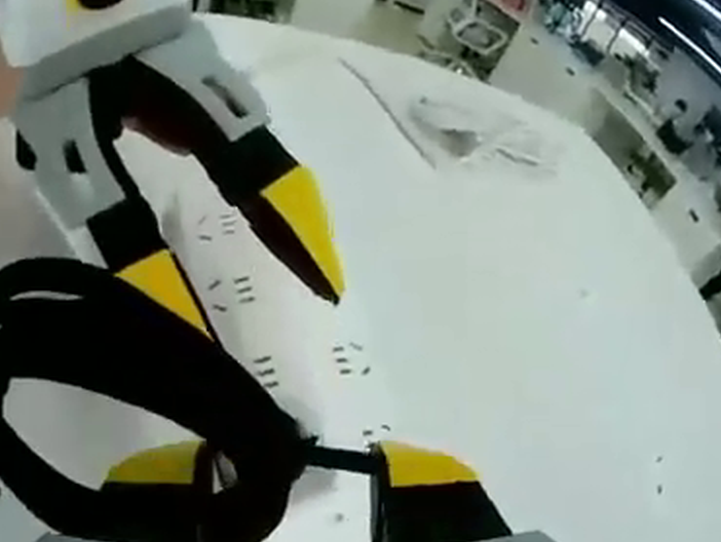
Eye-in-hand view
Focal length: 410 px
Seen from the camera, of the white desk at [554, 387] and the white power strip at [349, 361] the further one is the white desk.
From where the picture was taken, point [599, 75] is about 2836mm away.
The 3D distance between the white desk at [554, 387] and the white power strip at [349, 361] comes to 185mm.
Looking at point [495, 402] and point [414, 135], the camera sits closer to point [495, 402].
